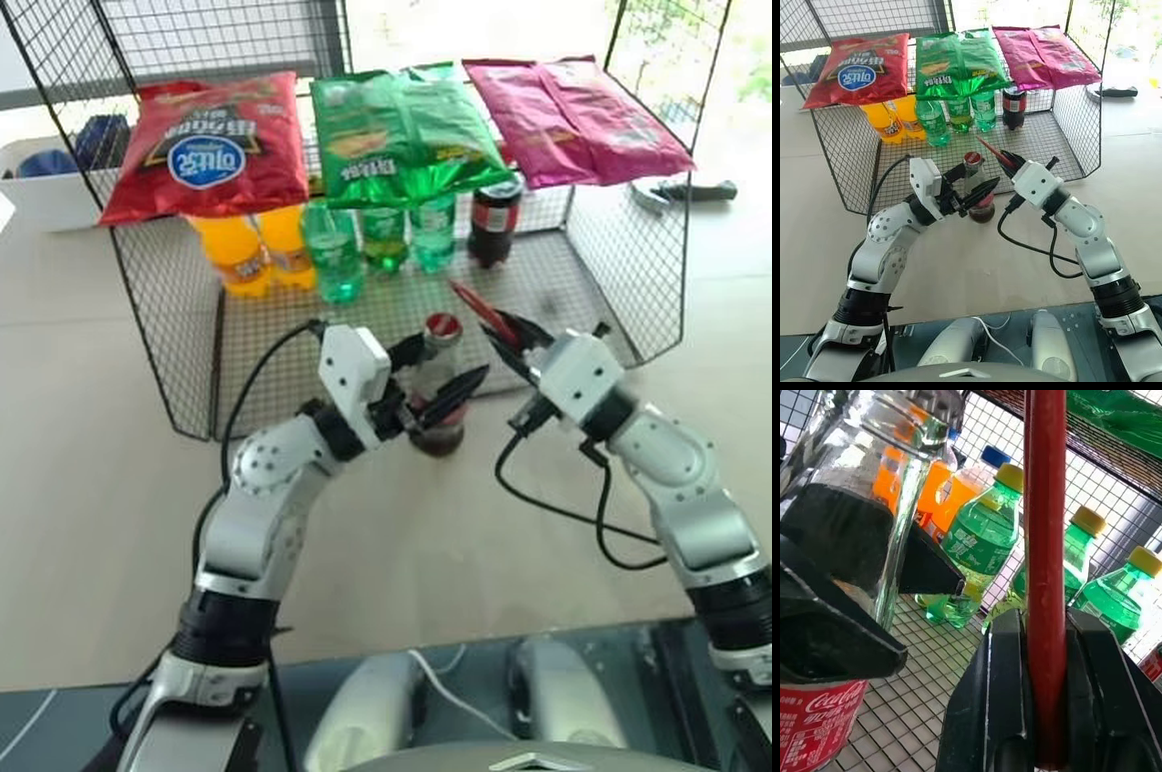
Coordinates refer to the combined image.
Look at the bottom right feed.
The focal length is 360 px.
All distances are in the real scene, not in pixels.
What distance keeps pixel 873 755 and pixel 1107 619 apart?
20.6cm

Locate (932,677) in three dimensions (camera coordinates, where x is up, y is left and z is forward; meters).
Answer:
(-0.076, 0.029, 0.285)

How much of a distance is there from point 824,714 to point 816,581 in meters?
0.06

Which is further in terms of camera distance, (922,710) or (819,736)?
(922,710)

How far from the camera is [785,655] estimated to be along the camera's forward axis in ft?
0.26

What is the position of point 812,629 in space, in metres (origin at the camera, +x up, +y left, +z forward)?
(-0.010, 0.032, 0.076)

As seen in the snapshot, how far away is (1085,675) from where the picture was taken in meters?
0.07

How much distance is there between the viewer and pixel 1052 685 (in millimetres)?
65

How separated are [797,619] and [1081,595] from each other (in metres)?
0.28

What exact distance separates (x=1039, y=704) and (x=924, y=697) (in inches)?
8.28

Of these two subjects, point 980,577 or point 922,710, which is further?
point 980,577

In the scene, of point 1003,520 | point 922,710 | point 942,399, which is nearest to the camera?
point 942,399

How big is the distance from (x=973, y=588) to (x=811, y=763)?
0.23m

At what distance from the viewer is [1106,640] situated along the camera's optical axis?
7.2 centimetres

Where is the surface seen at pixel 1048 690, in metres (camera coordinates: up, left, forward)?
(-0.020, -0.014, 0.065)

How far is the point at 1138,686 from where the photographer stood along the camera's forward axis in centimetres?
6.3

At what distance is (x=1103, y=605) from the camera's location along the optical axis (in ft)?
1.00

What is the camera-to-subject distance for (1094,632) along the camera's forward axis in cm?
7.4

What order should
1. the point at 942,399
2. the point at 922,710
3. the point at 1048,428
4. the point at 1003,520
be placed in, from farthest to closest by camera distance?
the point at 1003,520, the point at 922,710, the point at 942,399, the point at 1048,428

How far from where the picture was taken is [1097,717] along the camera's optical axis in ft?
0.19

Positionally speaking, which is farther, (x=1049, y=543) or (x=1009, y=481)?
(x=1009, y=481)

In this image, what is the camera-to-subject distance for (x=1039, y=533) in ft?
0.21

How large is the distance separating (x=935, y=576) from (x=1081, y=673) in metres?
0.11
